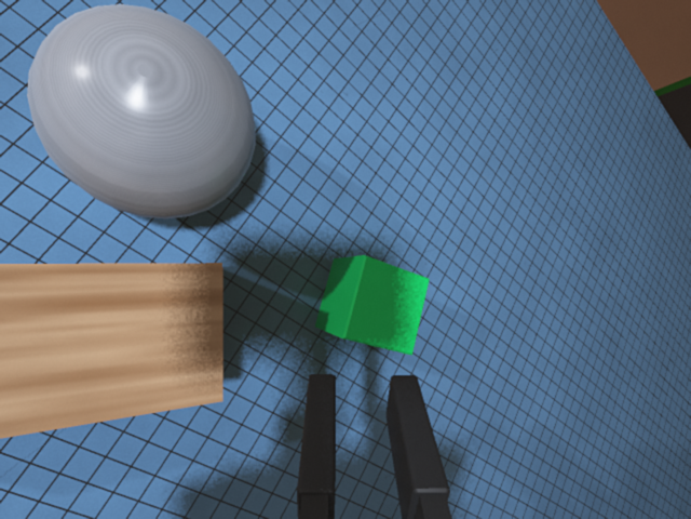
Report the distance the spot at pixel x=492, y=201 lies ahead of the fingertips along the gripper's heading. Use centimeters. About 14.7 centimeters.
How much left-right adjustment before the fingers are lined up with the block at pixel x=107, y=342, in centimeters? For the block at pixel x=107, y=342: 7.9 centimeters to the left.
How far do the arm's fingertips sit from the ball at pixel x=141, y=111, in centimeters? Around 10.3 centimeters, I'd say.
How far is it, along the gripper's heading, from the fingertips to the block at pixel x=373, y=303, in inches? Close to 1.8 inches.
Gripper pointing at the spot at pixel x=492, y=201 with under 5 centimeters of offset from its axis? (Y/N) N
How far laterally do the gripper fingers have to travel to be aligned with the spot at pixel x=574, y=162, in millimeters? 188 millimeters to the right to line up with the spot at pixel x=574, y=162.
